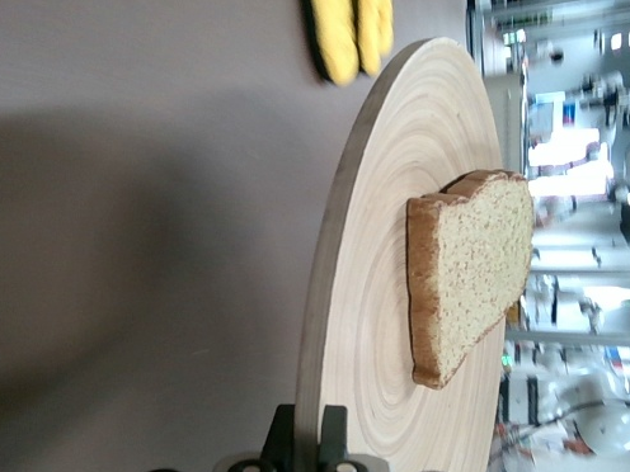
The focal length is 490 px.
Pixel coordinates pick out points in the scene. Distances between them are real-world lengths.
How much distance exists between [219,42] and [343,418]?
0.26 metres

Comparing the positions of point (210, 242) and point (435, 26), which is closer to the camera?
point (210, 242)

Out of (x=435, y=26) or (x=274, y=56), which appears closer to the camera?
(x=274, y=56)

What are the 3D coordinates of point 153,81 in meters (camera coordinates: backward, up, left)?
(-0.265, 0.080, 0.084)

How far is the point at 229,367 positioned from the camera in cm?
32.2

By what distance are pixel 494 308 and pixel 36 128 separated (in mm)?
286

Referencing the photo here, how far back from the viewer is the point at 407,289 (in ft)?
0.88

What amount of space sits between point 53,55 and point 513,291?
0.32 metres

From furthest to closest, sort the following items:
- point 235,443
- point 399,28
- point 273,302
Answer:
1. point 399,28
2. point 273,302
3. point 235,443

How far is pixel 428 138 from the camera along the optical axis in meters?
0.26

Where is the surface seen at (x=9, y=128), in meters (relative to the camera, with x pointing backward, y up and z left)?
(-0.192, 0.040, 0.114)

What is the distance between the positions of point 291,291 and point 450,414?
6.25 inches

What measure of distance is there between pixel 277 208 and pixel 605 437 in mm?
963

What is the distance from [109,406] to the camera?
0.755ft

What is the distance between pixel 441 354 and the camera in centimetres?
27.5

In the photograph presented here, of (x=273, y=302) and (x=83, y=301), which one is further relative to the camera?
(x=273, y=302)

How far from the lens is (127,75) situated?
24.8 cm

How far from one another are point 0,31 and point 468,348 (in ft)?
0.92

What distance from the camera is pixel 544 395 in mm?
1057

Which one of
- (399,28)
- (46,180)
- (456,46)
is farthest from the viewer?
(399,28)

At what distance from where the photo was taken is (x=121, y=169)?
242mm

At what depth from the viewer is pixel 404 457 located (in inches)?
10.56

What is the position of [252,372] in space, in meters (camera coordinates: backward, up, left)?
(-0.349, -0.098, 0.045)
